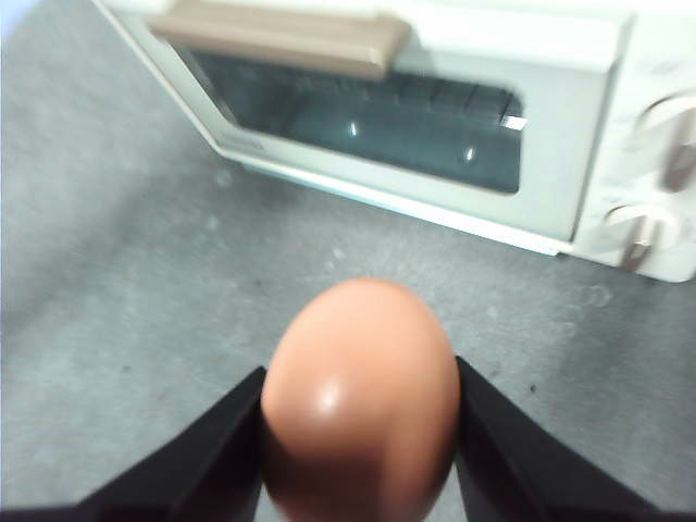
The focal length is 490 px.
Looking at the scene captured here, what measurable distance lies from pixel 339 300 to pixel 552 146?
176 millimetres

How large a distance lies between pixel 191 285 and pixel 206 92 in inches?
6.09

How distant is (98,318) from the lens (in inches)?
16.42

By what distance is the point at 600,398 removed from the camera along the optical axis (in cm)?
29.4

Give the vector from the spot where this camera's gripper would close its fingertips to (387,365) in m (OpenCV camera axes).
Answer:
(0.005, -0.010, -0.034)

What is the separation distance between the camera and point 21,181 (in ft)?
1.728

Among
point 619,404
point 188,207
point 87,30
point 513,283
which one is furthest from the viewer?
point 87,30

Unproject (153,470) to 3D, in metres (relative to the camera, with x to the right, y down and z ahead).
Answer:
(-0.031, 0.032, 0.075)

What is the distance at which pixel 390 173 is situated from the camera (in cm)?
33.0

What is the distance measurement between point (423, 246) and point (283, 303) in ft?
0.382

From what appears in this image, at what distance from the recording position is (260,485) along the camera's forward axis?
0.106 meters

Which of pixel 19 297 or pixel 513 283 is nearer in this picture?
pixel 513 283

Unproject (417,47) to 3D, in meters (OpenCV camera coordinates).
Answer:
(0.026, -0.093, 0.216)

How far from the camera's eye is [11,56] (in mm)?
651

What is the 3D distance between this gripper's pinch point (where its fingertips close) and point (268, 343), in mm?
255

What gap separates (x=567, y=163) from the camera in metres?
0.241

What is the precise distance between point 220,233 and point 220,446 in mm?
360

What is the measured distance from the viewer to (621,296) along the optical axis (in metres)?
0.317

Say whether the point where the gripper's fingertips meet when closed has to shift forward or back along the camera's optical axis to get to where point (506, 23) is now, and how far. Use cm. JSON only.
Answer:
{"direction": "forward", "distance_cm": 6.1}

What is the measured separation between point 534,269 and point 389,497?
28.2 centimetres

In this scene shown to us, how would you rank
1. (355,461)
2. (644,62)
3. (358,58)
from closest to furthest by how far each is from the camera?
(355,461) → (644,62) → (358,58)

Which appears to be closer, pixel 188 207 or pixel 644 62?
pixel 644 62

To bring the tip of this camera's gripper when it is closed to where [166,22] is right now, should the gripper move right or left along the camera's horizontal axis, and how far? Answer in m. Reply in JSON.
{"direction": "left", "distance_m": 0.095}

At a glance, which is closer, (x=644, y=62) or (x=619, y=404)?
(x=644, y=62)

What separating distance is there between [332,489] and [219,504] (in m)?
0.019

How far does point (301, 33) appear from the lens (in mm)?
213

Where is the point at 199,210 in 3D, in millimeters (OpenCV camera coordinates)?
(-142, -44, 443)
